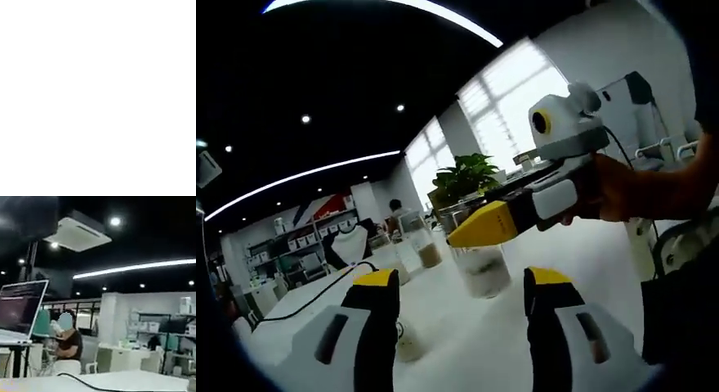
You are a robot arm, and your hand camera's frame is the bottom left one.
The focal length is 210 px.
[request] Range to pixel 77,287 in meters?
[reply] 6.00 m
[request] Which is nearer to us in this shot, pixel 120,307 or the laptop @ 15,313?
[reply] the laptop @ 15,313
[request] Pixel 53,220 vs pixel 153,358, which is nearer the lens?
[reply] pixel 53,220
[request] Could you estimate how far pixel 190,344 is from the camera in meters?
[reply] 4.84 m
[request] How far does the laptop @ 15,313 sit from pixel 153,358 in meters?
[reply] 3.61 m
